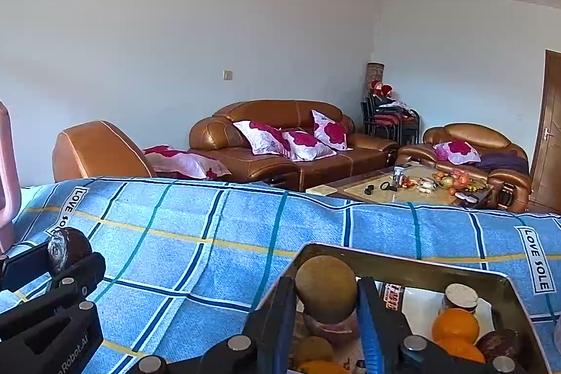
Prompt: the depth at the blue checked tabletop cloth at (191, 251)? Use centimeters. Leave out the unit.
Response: 30.3

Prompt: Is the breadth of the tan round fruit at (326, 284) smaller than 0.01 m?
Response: No.

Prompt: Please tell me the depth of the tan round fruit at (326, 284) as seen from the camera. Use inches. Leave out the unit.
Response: 4.2

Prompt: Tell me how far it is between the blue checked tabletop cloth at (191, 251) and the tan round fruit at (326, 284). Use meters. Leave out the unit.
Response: 0.244

